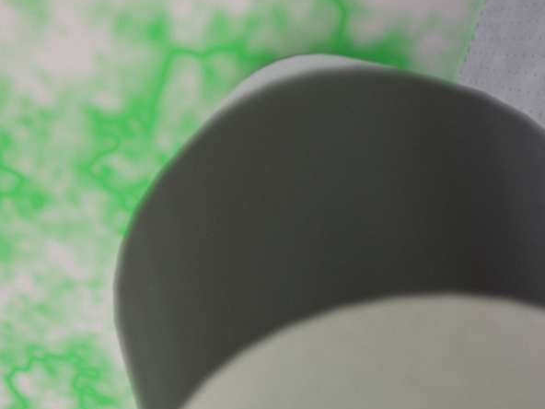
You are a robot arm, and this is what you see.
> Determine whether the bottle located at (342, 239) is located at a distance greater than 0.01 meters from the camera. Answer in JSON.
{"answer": true}
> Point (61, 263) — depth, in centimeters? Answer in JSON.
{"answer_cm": 12.0}
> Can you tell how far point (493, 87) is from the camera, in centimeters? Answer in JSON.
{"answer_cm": 69.3}
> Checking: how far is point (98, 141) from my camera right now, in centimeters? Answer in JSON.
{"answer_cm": 10.7}
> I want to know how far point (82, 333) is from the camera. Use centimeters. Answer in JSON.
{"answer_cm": 12.8}
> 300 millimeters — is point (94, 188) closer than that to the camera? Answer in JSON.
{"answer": true}
